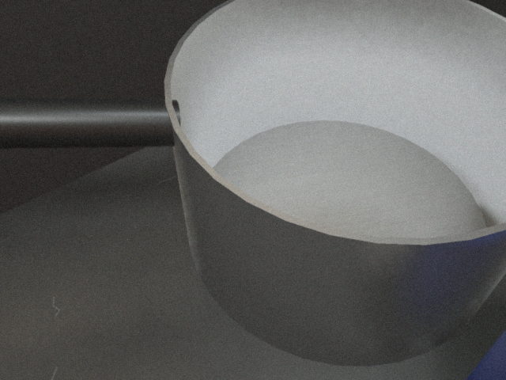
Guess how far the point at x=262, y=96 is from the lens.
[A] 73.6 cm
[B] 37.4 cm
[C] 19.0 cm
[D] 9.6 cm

[B] 37.4 cm

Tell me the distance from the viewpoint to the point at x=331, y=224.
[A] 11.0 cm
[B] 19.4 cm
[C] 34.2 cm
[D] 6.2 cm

[C] 34.2 cm

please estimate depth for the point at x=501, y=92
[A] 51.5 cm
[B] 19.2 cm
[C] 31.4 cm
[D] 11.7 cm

[C] 31.4 cm

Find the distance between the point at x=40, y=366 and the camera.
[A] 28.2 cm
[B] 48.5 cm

[A] 28.2 cm

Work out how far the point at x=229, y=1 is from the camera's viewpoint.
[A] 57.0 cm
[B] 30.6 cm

[B] 30.6 cm

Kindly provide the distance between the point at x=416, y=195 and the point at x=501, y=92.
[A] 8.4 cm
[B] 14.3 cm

[A] 8.4 cm

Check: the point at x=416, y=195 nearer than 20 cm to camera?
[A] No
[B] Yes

[A] No

